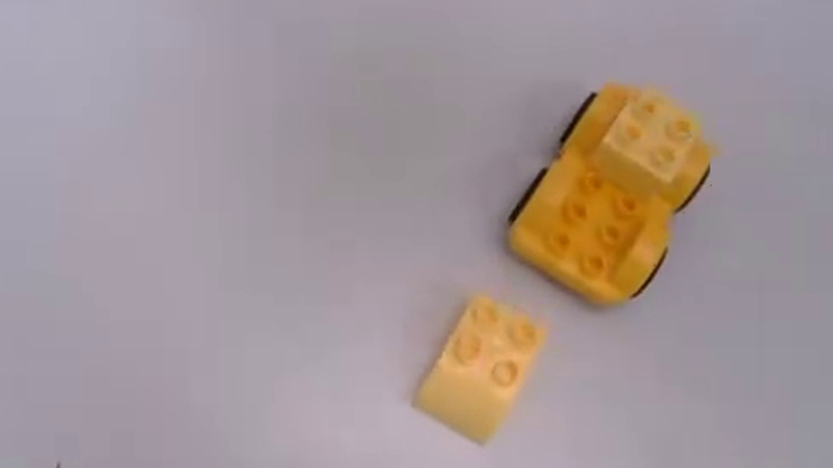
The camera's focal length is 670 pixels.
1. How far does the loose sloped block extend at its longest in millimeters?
51 millimeters.
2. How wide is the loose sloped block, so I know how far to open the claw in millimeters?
33 millimeters.
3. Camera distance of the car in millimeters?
279 millimeters.
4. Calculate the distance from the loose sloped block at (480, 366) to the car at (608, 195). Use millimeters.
95 millimeters.
